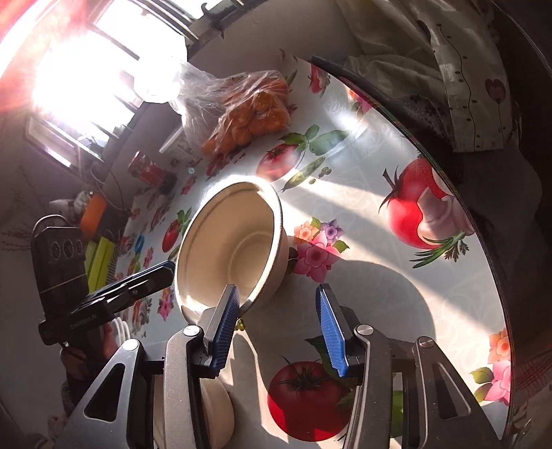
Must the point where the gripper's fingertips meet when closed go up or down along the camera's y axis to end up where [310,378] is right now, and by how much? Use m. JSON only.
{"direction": "down", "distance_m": 0.066}

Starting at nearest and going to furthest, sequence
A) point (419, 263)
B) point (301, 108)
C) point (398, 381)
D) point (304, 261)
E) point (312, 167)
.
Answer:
point (398, 381), point (419, 263), point (304, 261), point (312, 167), point (301, 108)

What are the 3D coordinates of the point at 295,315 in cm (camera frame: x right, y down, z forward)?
(1.6, 6.2, 15.6)

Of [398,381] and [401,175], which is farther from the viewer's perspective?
[401,175]

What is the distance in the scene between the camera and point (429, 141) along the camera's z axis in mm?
303

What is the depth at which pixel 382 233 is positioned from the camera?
0.14 meters

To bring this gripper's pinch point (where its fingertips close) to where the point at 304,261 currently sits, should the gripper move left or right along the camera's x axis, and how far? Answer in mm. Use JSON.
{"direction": "right", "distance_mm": 23}

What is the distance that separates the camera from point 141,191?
2.299ft

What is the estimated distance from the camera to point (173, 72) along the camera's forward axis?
19.0 cm

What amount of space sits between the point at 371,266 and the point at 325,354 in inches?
2.75

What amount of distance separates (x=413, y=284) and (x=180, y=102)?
416 millimetres

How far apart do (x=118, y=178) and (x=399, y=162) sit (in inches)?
34.12

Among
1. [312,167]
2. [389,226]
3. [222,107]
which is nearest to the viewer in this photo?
[389,226]

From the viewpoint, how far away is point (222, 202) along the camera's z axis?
0.630ft

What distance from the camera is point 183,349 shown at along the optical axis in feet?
0.21

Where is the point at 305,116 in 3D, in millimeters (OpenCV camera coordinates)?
(42, -169, 268)

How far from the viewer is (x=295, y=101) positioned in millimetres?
307

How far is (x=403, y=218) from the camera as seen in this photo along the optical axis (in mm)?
132

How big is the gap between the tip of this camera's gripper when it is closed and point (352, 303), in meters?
0.05

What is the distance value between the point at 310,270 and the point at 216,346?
0.11 meters

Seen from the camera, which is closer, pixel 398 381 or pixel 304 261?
pixel 398 381

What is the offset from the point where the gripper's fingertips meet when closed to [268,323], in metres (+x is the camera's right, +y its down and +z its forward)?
(-0.007, 0.037, 0.038)

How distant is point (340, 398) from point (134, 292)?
182mm

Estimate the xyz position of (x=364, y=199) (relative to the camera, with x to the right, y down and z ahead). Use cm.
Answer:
(7.2, -2.9, 16.0)

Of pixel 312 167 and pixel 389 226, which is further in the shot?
pixel 312 167

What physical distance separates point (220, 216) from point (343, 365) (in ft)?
0.54

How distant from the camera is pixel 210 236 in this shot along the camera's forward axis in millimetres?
197
